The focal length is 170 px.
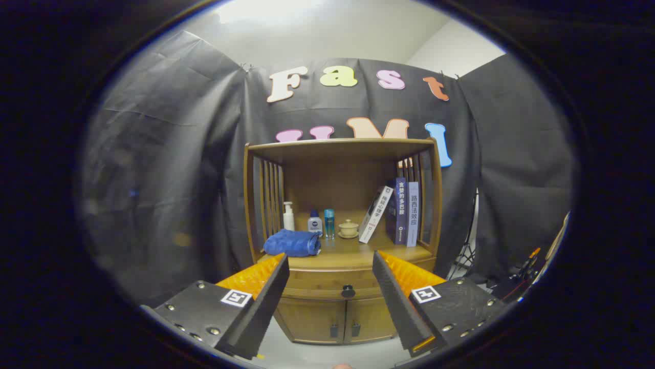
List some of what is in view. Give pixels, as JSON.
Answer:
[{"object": "counter", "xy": [358, 252]}, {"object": "drawer", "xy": [348, 285]}]

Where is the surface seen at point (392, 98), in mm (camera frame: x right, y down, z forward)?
(403, -699, 892)

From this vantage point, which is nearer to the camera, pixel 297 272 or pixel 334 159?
pixel 297 272

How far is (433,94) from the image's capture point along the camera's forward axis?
858 millimetres

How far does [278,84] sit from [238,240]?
123.4 centimetres

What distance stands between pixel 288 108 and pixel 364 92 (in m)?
0.511

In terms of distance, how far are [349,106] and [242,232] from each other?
1.110m

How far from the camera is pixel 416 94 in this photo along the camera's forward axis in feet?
2.869

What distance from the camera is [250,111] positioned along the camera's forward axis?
0.917 meters

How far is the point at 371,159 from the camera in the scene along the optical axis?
76.7 cm

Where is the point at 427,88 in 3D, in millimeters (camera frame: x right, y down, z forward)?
(715, -878, 859)

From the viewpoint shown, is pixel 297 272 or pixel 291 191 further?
pixel 291 191

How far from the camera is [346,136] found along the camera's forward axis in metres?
0.930

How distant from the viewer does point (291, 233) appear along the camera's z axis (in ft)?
2.077

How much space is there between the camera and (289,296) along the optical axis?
1.487ft

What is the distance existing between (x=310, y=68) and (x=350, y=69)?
11.53 inches

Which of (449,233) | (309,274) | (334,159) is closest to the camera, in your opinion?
(309,274)

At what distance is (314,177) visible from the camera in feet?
2.849
